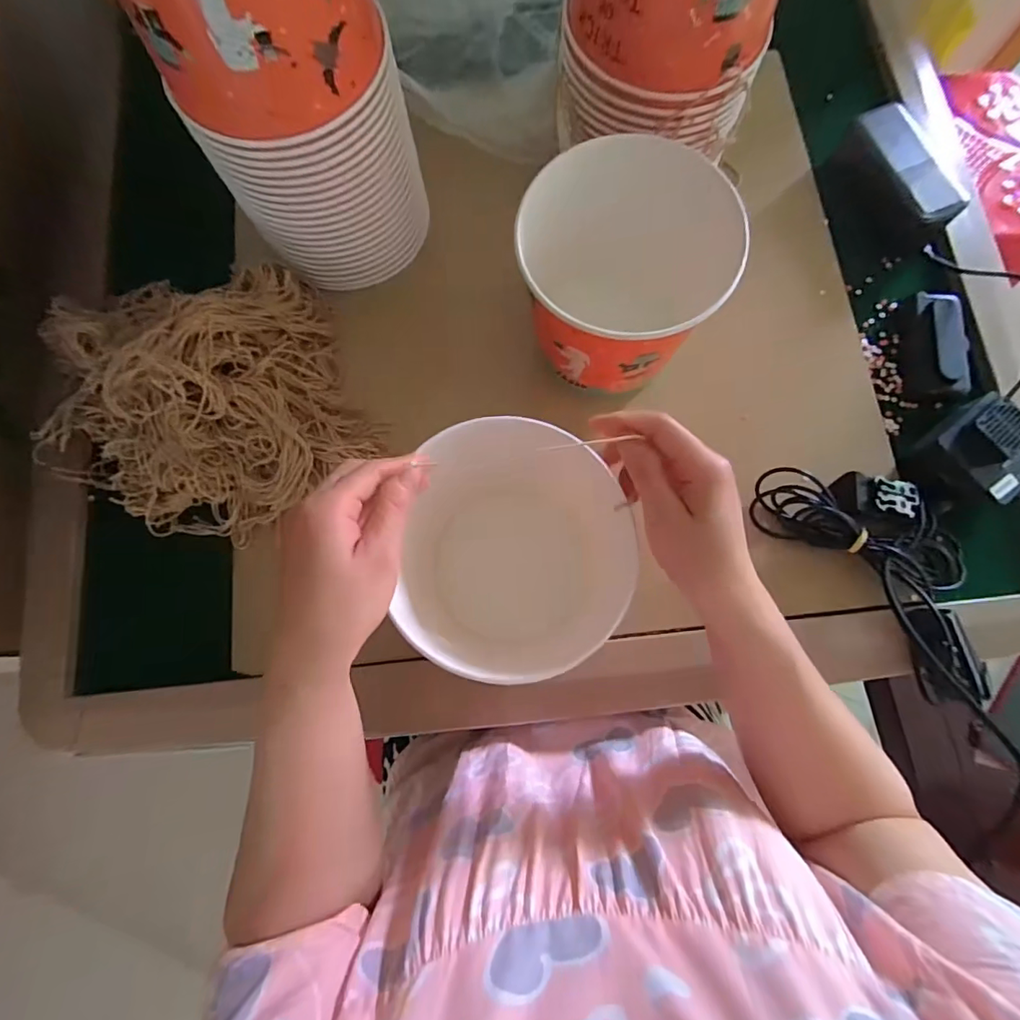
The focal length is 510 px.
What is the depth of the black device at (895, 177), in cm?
50.5
